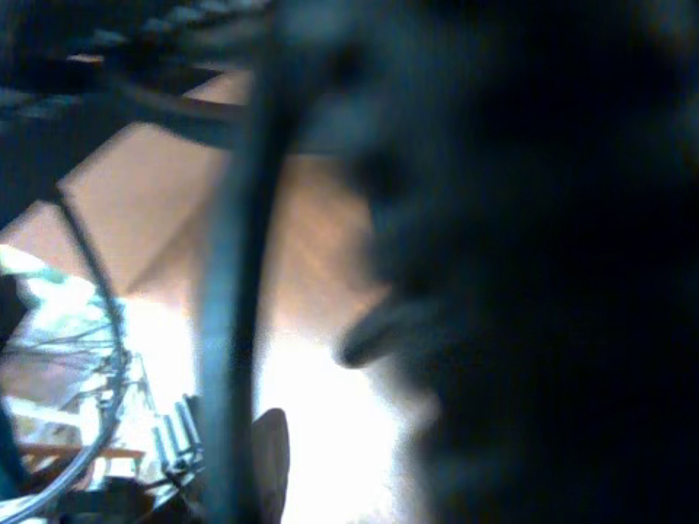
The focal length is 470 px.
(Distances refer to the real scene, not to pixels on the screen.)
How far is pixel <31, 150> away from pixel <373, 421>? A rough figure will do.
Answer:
38 centimeters
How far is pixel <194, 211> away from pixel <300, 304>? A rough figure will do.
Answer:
40 centimeters
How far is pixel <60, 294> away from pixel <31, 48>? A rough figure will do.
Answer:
255 centimeters
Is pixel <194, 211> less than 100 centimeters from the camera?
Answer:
yep
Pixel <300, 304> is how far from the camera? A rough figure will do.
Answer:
56 centimeters
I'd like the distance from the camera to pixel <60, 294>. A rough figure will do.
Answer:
229 centimeters
